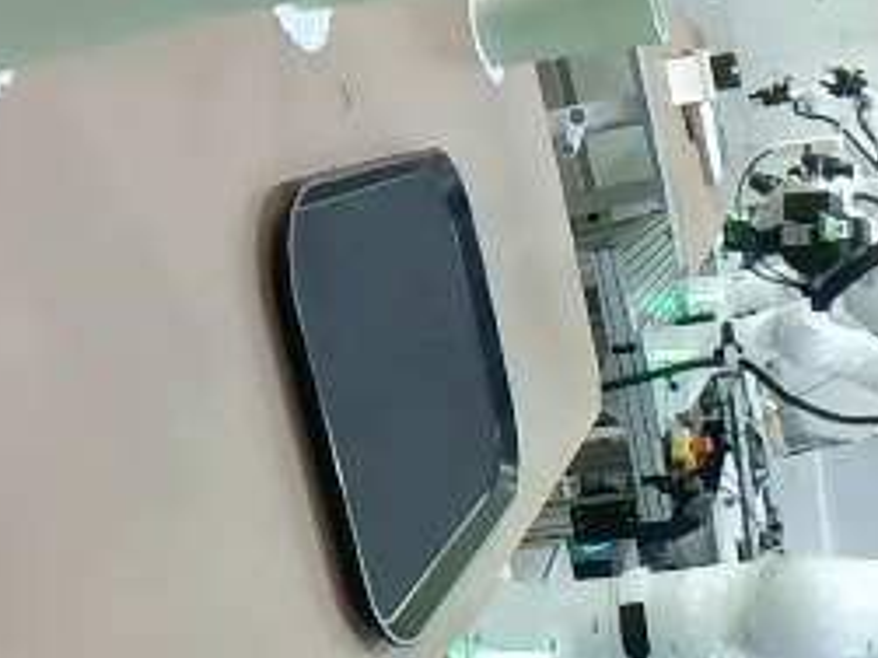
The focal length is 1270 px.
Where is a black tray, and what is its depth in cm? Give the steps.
Location: (379, 264)
Opposite edges: (356, 170), (449, 590)
Size in pixels = √((449 - 356)² + (590 - 170)²) = 430 px
True size ≈ 26.3 cm
Distance from the camera = focal length × true size / size in pixels = 1270 × 26.3 / 430 = 77.7 cm
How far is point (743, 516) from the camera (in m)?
3.065
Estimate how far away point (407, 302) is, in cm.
79.2
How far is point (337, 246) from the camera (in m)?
0.702
